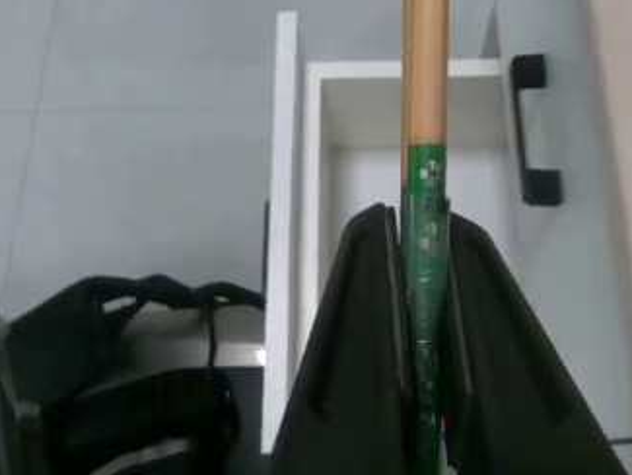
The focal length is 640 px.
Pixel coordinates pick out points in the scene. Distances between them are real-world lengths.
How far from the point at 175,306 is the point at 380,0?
677 millimetres

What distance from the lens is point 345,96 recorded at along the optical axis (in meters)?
0.580

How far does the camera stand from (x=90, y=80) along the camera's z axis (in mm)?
1181

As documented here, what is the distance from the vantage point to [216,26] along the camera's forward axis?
1.173 m

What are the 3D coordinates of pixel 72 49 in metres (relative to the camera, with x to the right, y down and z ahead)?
(-0.444, -0.346, 1.211)

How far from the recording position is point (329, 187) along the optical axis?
2.084 ft

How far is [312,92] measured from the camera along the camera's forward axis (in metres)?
0.566

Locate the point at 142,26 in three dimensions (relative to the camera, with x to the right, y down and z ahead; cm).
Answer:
(-31.4, -38.8, 120.0)

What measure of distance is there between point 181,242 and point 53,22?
0.536 m

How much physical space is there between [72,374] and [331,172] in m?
0.394

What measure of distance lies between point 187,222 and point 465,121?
0.590 m

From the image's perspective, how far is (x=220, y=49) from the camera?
115.4cm

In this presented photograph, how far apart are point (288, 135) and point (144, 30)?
77.7 centimetres

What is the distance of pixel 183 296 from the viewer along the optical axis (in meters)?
0.816

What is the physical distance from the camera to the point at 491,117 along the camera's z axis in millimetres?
565

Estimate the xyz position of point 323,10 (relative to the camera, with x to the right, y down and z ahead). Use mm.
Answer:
(18, -409, 1153)

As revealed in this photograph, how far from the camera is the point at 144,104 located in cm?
114.3

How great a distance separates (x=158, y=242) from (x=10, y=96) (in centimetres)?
42.8
